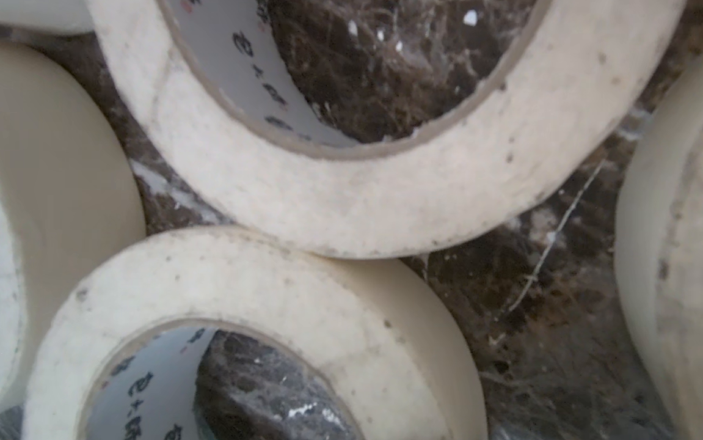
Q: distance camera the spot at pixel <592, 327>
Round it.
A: approx. 10 centimeters
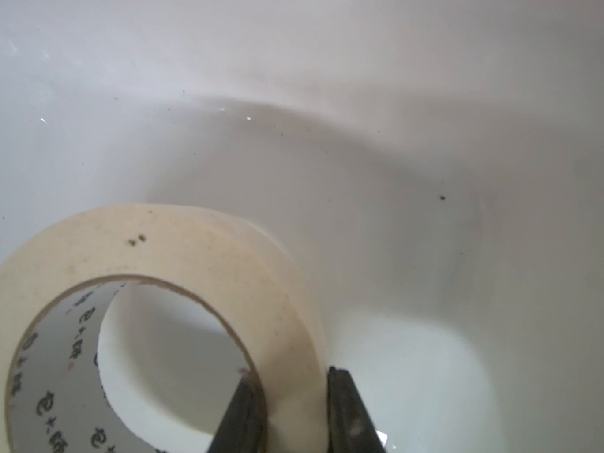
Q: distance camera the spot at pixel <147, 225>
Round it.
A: approx. 8 centimeters
